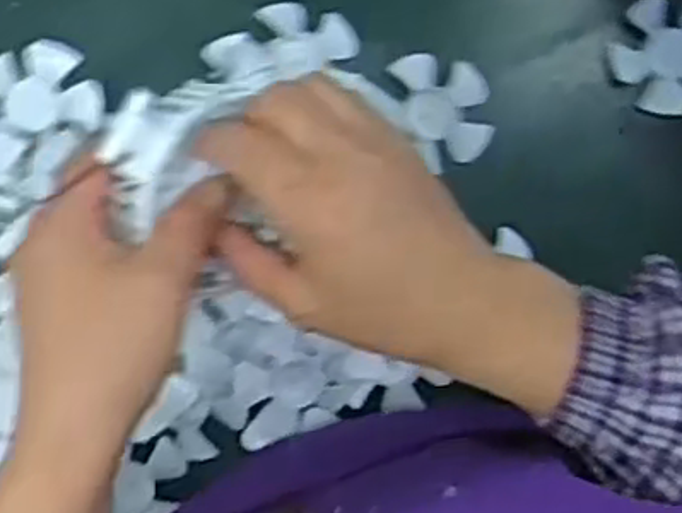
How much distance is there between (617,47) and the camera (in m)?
0.70

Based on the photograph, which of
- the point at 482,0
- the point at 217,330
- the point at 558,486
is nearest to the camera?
the point at 558,486

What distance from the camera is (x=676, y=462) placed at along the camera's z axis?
0.40 metres

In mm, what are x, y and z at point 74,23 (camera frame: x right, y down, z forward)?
(-159, -140, 655)

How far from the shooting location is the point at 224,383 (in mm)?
648

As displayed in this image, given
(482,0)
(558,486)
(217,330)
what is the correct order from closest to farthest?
1. (558,486)
2. (217,330)
3. (482,0)

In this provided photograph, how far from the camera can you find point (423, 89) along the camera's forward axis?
68.1 cm

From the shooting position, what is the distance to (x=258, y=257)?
1.454 feet

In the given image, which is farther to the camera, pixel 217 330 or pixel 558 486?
pixel 217 330

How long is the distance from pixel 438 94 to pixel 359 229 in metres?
0.29

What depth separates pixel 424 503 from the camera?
0.42 metres

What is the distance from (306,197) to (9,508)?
15.6 centimetres

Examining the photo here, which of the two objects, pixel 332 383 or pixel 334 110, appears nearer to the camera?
pixel 334 110

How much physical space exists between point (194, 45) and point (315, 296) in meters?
0.29

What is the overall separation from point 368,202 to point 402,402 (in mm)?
286

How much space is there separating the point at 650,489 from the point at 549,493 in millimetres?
46

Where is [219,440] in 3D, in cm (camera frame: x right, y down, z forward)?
(-7.2, 11.0, 66.0)

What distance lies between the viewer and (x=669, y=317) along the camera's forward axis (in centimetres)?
42.9

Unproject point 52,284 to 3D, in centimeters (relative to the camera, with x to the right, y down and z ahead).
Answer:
(-10.9, 1.1, 41.7)

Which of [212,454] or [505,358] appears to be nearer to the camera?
[505,358]

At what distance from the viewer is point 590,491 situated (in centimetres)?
39.2

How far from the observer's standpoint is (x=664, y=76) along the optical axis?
0.70m

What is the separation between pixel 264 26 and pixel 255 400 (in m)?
0.23
